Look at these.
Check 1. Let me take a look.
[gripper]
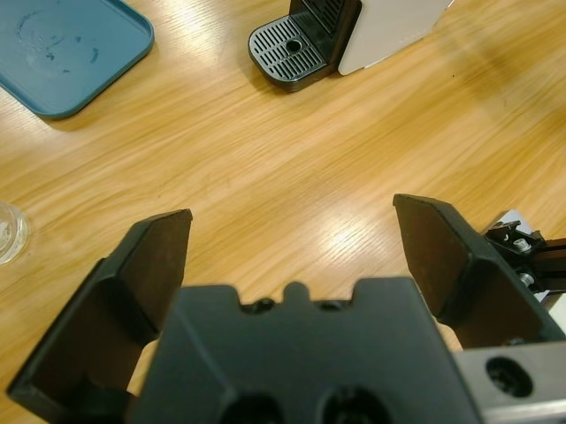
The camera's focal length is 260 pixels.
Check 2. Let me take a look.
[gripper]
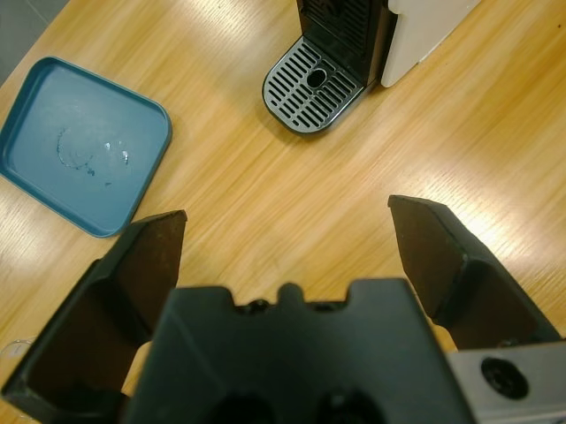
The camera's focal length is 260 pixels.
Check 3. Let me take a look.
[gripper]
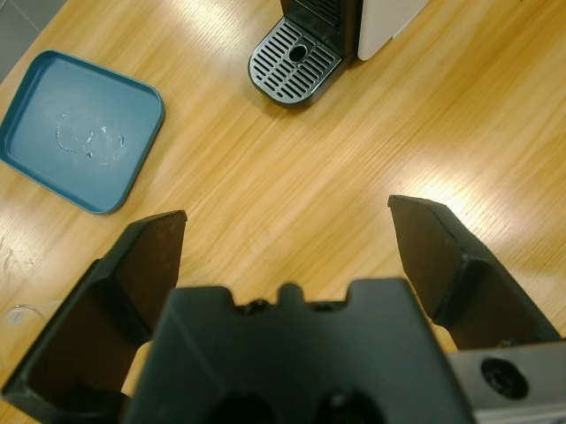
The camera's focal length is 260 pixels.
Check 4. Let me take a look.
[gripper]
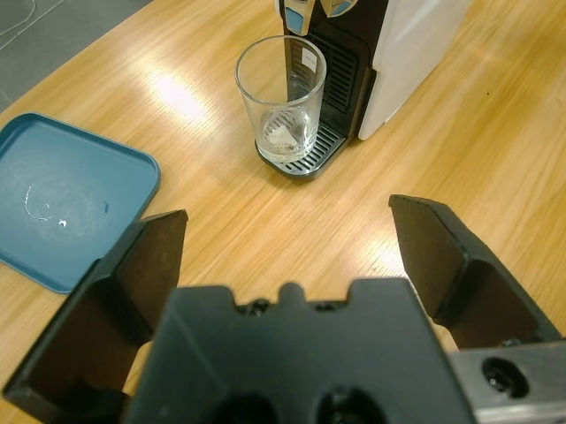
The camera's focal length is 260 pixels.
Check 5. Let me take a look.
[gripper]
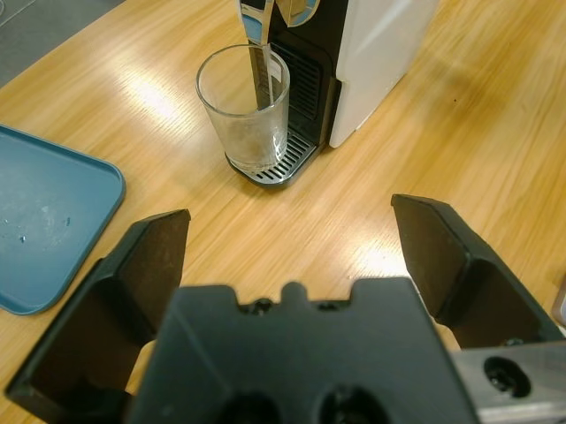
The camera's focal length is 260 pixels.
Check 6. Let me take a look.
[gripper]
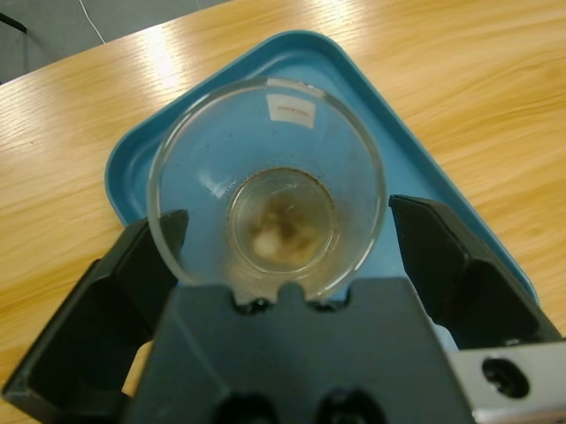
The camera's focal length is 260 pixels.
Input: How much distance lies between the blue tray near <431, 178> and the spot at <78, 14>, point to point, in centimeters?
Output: 157.3
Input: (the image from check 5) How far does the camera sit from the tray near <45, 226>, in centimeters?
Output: 27.1
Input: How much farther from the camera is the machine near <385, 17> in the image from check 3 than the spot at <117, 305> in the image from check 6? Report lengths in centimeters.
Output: 16.3
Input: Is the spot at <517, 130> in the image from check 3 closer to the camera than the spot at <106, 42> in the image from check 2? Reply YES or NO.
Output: YES.
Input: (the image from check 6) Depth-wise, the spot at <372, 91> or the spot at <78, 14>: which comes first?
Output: spot at <372, 91>
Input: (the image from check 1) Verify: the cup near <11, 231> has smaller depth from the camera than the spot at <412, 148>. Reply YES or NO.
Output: YES.
